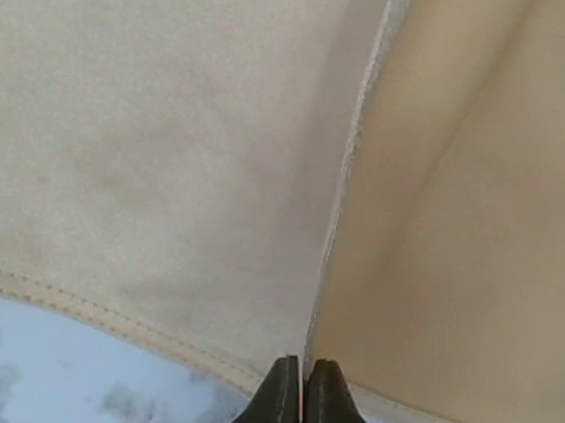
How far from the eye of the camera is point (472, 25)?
0.14 m

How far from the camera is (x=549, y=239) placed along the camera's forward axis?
152 millimetres

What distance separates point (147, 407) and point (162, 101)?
8.8 centimetres

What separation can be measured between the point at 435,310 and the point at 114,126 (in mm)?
91

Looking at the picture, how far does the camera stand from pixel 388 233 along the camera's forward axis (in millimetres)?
158

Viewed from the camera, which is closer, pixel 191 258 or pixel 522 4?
pixel 522 4

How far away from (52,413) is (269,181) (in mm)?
101

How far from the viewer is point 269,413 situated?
10.4 centimetres

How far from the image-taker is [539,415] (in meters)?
0.17

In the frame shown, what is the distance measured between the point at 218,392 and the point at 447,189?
86mm

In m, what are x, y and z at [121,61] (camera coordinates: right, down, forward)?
(-0.037, -0.034, 0.161)

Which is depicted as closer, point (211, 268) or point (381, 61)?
point (381, 61)

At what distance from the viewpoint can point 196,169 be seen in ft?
0.54

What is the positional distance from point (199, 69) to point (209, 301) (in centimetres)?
5.8

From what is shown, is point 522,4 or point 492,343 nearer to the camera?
point 522,4

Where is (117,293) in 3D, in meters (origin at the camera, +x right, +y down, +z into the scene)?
(-0.044, 0.022, 0.178)

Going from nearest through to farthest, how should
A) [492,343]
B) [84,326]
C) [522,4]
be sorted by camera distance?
[522,4] → [492,343] → [84,326]

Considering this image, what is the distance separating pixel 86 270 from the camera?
0.18 metres

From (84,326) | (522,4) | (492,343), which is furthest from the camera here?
(84,326)

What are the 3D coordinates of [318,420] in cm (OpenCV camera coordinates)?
(0.6, 3.3, 10.0)

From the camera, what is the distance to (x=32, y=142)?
0.17m

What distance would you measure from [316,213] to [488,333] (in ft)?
0.18

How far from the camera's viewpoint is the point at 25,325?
0.19m
